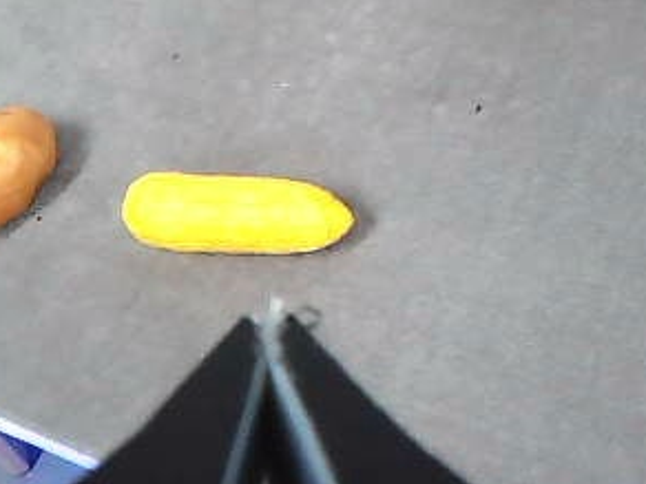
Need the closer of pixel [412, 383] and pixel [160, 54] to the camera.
Pixel [412, 383].
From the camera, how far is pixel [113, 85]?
About 65.8 cm.
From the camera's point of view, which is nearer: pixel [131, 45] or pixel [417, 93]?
Pixel [417, 93].
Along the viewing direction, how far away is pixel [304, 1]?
About 64.3 cm.
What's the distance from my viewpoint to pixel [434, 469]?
About 9.3 cm.
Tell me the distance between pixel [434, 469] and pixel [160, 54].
About 59.7 cm.
